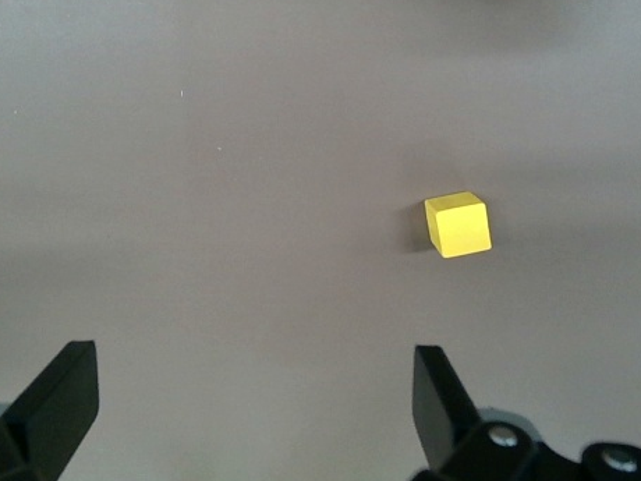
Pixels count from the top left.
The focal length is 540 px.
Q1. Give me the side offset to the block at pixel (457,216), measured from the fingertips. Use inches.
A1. Right: 6.8in.

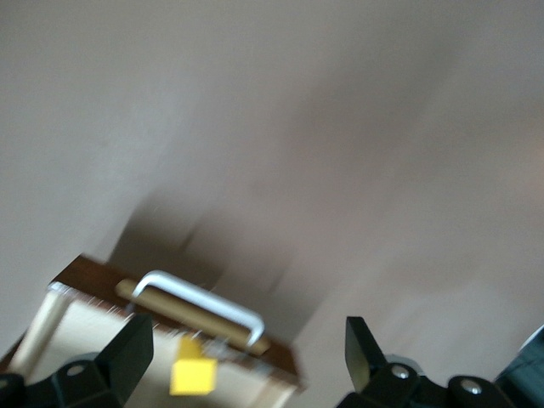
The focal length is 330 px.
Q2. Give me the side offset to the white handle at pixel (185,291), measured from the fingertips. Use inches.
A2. Left: 3.8in.

